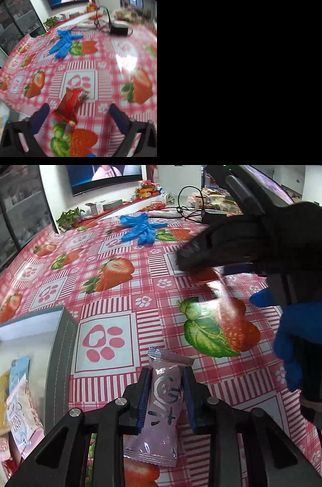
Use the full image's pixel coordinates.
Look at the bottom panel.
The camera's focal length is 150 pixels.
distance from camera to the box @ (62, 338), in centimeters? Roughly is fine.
13 cm
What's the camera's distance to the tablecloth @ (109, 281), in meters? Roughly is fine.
0.21 m
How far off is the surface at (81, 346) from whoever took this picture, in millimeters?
149 mm
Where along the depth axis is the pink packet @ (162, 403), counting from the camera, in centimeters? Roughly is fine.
10 cm
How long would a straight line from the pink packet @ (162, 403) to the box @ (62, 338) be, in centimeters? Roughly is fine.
11 cm
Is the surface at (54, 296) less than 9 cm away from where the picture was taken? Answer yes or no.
no
